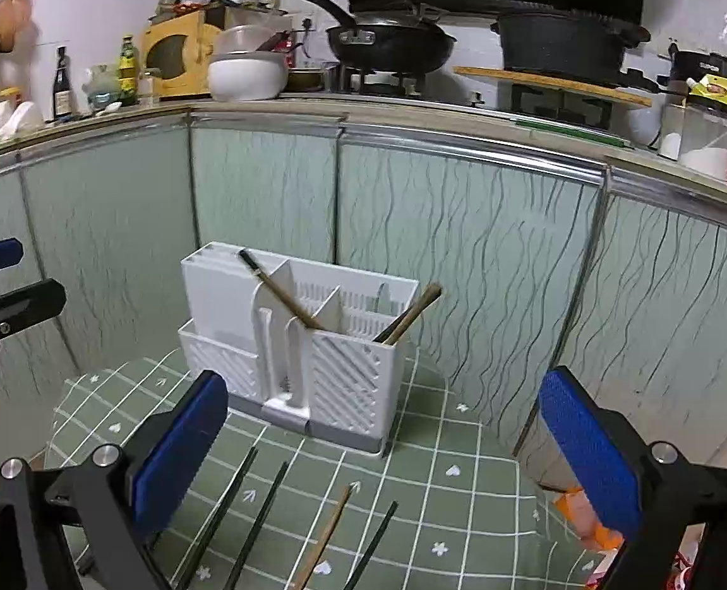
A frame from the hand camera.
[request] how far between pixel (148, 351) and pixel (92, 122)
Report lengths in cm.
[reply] 60.6 cm
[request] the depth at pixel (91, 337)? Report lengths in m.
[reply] 0.758 m
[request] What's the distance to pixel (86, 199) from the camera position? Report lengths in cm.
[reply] 65.7 cm
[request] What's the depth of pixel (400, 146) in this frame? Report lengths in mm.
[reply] 597 mm
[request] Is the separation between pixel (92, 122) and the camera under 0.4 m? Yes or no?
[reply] no
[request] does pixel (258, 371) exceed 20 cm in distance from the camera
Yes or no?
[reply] yes
